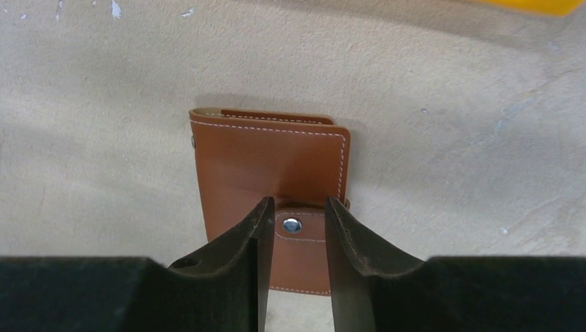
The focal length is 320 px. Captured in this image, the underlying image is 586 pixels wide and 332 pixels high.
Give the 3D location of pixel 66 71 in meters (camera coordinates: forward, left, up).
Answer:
(0.173, 0.122, 0.051)

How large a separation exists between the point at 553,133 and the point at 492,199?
1.57 inches

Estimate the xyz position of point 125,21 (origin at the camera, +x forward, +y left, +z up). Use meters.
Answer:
(0.154, 0.081, 0.069)

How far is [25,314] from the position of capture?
0.102ft

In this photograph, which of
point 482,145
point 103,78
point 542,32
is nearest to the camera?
point 542,32

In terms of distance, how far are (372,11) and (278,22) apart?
0.132 feet

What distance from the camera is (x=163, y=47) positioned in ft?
0.510

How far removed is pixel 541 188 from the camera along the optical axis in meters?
0.147

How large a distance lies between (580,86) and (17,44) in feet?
0.887

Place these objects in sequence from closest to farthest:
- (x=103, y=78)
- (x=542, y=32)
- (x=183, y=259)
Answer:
(x=183, y=259) → (x=542, y=32) → (x=103, y=78)

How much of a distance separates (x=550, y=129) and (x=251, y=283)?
14.4 centimetres

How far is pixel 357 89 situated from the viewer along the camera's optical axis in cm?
14.5

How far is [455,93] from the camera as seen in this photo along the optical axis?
137 mm

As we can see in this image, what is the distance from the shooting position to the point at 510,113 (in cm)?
13.6

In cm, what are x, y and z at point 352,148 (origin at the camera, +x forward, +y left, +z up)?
(15.8, -3.0, 0.9)

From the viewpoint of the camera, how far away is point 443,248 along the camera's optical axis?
17.3cm

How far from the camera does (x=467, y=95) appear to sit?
136 millimetres

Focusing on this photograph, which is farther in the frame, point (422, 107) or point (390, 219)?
point (390, 219)

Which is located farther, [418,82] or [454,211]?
[454,211]

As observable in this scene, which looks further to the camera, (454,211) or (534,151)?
(454,211)

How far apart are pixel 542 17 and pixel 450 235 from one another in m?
0.108

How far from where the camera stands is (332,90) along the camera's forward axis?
0.148 metres
